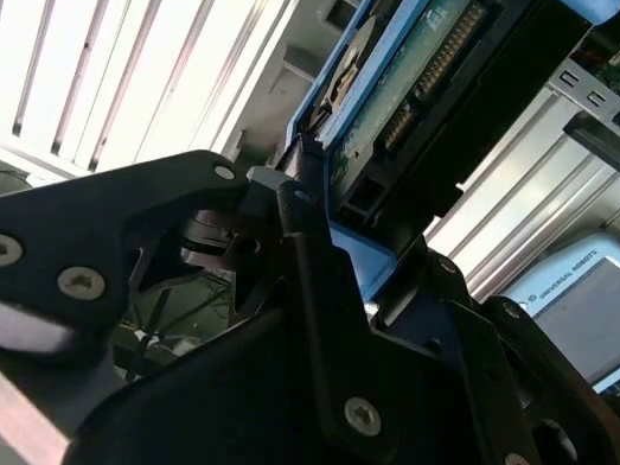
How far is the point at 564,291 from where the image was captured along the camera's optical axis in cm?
53.2

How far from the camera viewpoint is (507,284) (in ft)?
1.88

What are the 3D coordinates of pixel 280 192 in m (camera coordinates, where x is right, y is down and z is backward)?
(-0.007, -0.010, -0.116)

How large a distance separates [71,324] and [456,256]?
0.53 meters

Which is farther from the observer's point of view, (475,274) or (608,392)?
(608,392)

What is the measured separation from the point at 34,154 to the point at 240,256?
482 mm

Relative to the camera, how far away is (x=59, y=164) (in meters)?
0.50

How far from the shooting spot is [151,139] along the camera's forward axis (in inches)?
19.05

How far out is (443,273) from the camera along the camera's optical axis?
12.4cm

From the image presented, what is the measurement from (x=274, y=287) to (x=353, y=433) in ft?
0.13

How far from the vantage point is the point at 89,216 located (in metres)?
0.08

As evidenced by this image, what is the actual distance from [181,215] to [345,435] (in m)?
0.06

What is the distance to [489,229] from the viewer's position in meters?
0.53

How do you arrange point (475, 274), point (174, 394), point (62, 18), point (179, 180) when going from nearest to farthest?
point (174, 394) < point (179, 180) < point (62, 18) < point (475, 274)

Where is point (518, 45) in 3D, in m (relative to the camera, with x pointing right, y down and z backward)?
(0.047, -0.042, -0.104)

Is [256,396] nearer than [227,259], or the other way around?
[256,396]

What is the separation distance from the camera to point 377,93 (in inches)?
5.62

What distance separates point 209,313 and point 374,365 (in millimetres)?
1725

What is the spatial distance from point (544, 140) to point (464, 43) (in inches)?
16.25

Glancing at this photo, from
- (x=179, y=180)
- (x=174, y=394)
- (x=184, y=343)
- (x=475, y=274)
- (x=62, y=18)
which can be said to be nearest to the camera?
(x=174, y=394)

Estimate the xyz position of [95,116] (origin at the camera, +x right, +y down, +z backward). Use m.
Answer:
(-0.216, -0.116, -0.471)

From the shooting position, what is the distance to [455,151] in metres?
0.12
